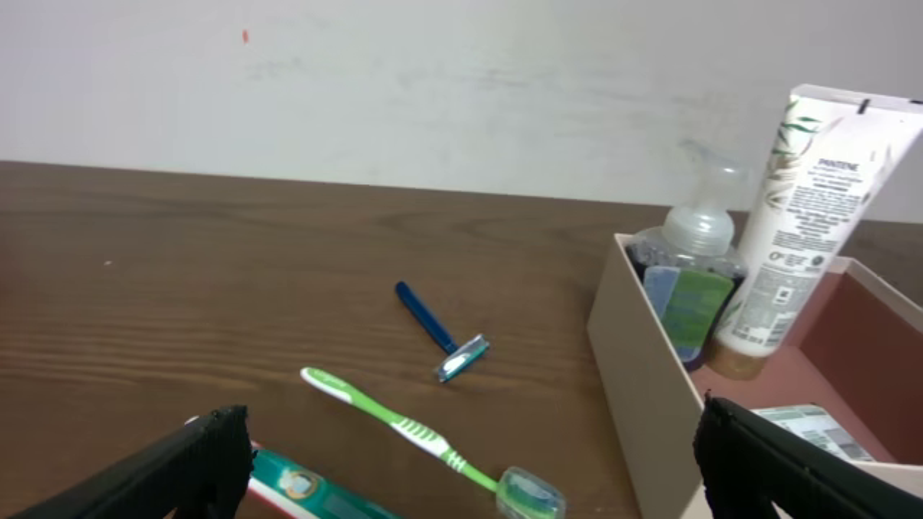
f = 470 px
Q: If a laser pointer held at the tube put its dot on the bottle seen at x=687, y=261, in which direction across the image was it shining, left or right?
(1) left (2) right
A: 1
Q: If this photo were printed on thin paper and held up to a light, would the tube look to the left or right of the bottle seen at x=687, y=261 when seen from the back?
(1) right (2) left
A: 2
